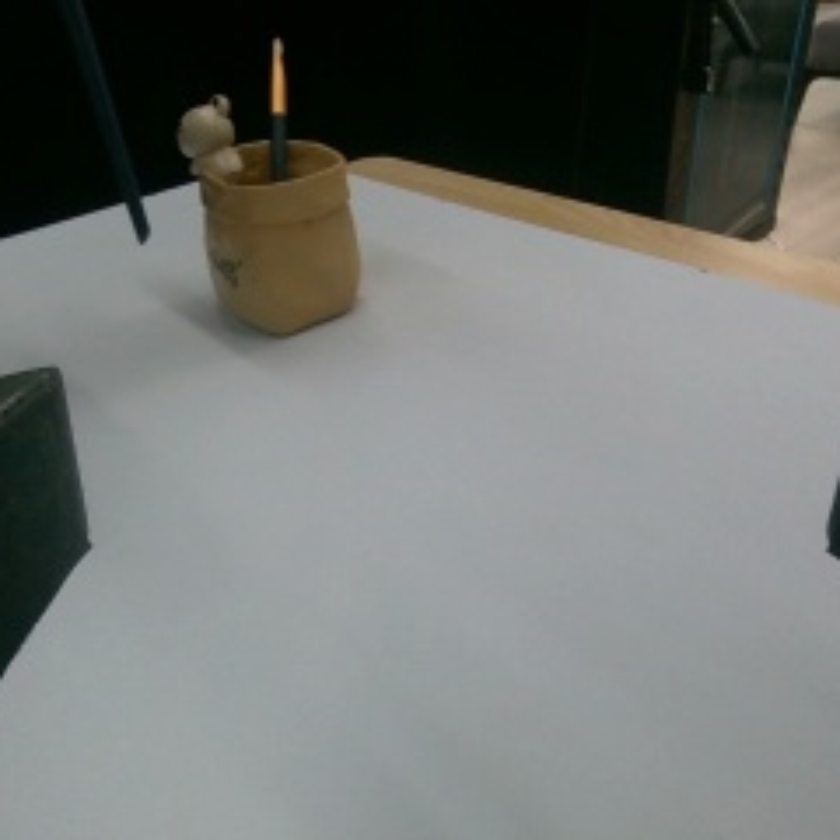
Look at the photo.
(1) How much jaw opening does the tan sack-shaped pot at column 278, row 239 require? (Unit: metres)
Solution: 0.072 m.
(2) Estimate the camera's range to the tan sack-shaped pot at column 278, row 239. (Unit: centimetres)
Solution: 35.2 cm.
